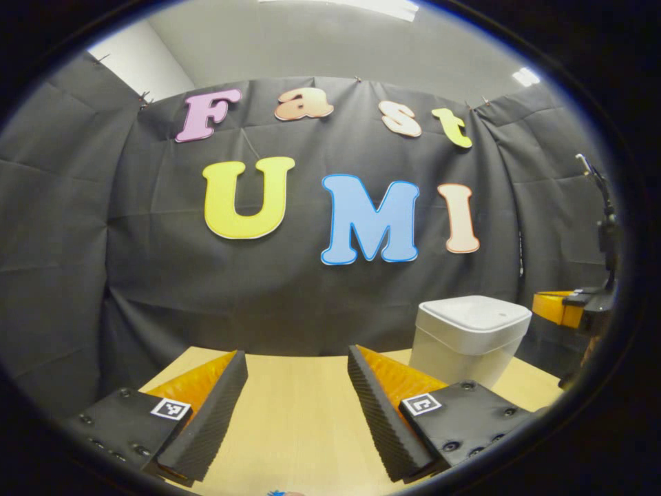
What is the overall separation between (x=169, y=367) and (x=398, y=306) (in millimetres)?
876

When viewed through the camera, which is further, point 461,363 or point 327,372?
point 327,372

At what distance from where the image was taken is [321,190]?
79.8cm

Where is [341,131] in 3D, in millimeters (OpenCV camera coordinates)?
(72, -578, 845)

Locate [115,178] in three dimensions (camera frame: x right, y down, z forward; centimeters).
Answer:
(-102.8, -41.7, 63.5)

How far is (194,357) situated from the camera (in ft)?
1.940

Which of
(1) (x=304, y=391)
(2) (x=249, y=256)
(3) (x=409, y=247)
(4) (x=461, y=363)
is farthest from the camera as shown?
(3) (x=409, y=247)

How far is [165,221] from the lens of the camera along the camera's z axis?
684mm

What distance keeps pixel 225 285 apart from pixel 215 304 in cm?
9.5

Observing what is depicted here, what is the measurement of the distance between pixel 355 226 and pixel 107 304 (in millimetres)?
1198

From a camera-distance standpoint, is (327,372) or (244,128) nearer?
(327,372)

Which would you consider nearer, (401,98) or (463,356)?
(463,356)

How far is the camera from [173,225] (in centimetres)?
69.0

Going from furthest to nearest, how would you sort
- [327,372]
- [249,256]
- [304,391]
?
[249,256], [327,372], [304,391]

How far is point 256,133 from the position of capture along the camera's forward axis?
77.9 centimetres

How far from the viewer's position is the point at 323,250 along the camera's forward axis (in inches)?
30.70

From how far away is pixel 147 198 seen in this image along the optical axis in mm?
672

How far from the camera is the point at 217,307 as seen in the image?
27.61 inches

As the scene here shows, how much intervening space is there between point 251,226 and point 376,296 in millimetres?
547

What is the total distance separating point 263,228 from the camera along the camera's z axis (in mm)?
750

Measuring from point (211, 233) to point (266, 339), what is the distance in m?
0.491

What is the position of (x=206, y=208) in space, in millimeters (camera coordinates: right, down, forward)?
(-458, -174, 717)

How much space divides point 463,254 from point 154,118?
1.740 meters
